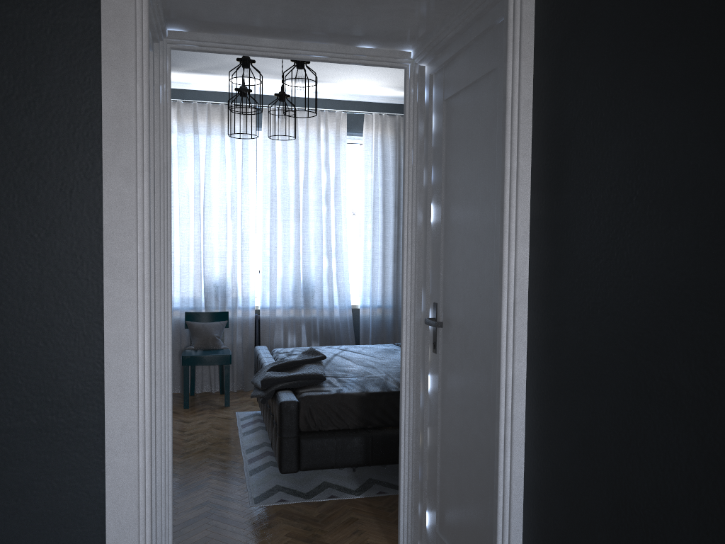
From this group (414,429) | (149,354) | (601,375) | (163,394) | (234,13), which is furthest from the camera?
(414,429)

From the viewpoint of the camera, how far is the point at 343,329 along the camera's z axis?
630 centimetres

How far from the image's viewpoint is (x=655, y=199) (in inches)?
50.4

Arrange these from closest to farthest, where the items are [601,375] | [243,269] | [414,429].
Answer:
1. [601,375]
2. [414,429]
3. [243,269]

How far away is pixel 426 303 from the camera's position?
2.66m

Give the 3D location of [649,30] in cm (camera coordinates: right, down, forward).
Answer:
(59, -52, 130)

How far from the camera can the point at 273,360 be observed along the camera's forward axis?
4.70 metres

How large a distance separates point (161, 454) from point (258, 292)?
4.12 m

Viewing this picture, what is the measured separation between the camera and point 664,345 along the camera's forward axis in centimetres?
126

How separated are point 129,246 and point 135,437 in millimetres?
475

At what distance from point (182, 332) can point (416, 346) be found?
3806 mm

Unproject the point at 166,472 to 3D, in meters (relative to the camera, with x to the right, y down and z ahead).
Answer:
(-0.79, 0.76, 2.52)

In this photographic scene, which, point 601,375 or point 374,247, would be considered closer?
point 601,375

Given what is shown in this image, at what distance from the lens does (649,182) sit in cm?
130

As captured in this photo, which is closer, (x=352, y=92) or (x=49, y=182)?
(x=49, y=182)

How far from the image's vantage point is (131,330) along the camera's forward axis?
60.9 inches

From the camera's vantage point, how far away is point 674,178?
1.23 m

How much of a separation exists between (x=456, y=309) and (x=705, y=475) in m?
1.30

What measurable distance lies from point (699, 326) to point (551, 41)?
2.91 feet

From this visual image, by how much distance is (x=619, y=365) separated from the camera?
1.40 meters

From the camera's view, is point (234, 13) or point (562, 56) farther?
point (234, 13)

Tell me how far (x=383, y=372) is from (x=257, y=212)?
305 cm

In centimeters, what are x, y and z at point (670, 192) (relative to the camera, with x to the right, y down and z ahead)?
(61, -18, 124)
